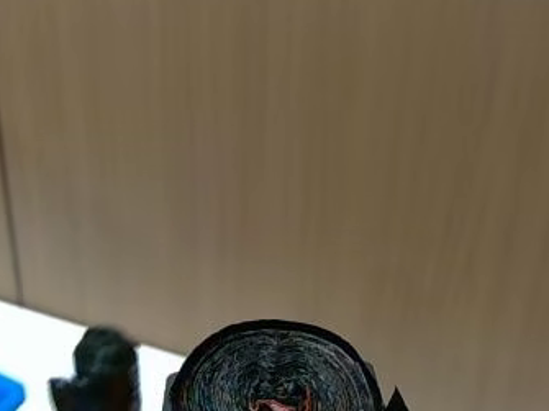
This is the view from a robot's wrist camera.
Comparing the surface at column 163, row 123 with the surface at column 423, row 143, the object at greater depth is the surface at column 163, row 123.
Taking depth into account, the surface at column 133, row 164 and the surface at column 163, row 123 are 0.052 m apart.
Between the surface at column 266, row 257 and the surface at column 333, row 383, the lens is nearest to the surface at column 333, row 383.
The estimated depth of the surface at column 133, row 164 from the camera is 0.564 m.
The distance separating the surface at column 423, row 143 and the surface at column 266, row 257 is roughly 0.168 m.
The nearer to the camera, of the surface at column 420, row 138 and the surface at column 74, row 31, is the surface at column 420, row 138.
